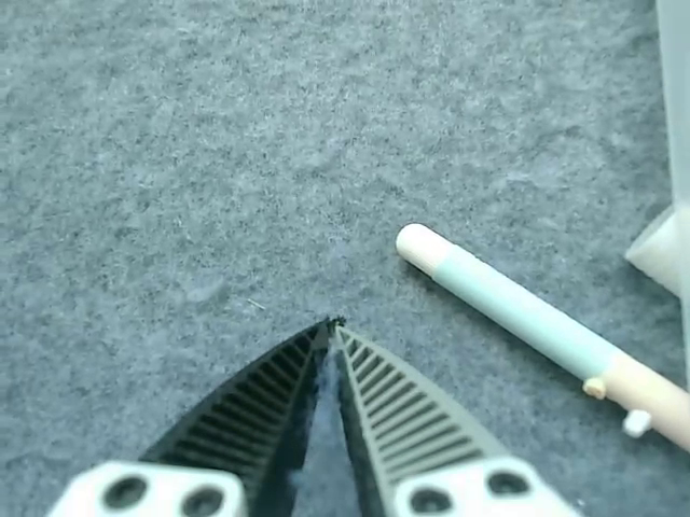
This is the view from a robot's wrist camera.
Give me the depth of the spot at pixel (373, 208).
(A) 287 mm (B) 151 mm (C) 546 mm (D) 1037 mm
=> (B) 151 mm
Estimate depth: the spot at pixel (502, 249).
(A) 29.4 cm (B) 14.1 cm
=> (B) 14.1 cm
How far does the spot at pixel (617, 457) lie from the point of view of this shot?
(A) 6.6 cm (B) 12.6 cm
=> (B) 12.6 cm
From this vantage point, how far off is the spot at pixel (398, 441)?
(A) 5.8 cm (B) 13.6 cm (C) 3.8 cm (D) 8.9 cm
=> (D) 8.9 cm
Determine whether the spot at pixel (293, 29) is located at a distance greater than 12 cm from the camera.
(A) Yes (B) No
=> (A) Yes
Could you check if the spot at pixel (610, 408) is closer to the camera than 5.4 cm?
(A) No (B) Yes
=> (A) No
